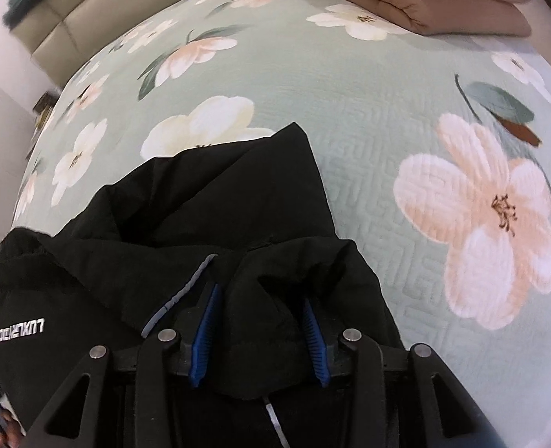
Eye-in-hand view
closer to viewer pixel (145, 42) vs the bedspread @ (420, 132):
bedspread @ (420, 132)
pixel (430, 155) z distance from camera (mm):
186
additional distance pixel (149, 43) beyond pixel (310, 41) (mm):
227
